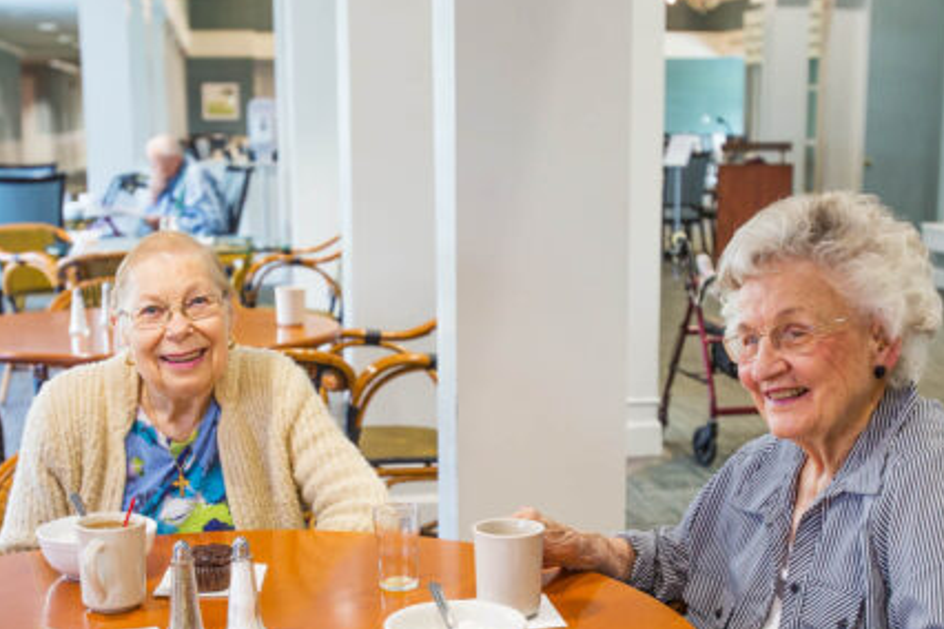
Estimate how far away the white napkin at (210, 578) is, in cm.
177.1
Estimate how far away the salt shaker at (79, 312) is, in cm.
389.3
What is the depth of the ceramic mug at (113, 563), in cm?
165.9
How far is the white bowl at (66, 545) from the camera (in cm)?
179.4
